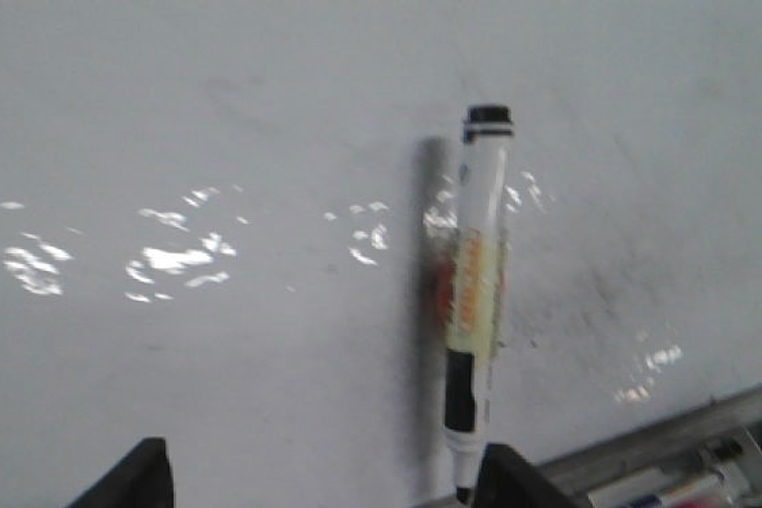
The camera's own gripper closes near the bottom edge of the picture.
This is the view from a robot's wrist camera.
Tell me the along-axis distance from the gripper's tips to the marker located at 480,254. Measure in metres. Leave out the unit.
0.112
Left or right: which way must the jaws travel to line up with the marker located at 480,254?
right
